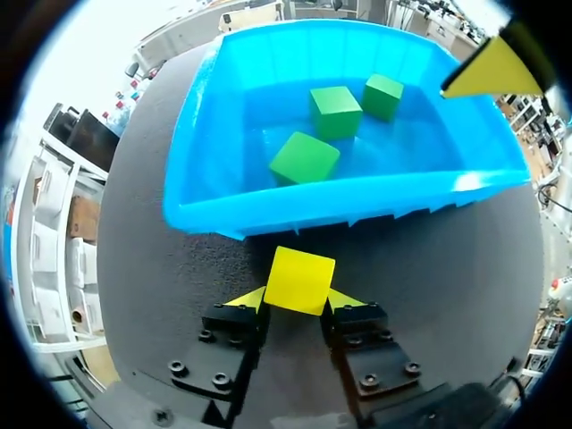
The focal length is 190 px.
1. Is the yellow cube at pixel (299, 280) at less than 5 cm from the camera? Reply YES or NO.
NO
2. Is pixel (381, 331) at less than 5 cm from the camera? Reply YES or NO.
NO
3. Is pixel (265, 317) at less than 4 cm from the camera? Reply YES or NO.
NO
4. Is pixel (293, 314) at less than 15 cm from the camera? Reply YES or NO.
YES
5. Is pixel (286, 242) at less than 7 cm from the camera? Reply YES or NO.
NO
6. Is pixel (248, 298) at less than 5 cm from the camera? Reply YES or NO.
NO
